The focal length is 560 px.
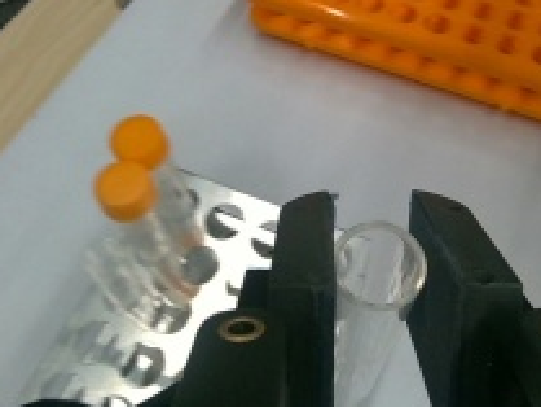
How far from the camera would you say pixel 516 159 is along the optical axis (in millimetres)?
343

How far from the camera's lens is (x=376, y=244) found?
0.09 m

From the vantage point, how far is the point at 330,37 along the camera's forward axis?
37.7cm

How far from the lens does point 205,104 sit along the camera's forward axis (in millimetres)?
385

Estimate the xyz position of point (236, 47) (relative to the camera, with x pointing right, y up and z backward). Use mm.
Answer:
(-23, 112, -407)

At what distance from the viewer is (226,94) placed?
387 mm

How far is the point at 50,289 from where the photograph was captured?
330 mm

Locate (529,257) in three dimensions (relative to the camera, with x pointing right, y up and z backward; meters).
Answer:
(0.149, -0.031, -0.311)

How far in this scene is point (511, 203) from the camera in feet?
1.08

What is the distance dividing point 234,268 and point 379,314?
16.2 centimetres

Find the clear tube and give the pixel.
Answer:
(379, 273)

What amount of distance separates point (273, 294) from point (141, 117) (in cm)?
16.0

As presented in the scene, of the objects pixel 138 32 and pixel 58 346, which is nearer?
pixel 58 346

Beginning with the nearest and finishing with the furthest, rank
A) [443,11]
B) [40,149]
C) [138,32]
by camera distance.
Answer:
[443,11] → [40,149] → [138,32]

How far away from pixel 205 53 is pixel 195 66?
0.044ft

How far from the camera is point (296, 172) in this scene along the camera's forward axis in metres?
0.35

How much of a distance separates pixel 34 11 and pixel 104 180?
332mm

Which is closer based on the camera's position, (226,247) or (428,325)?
(428,325)
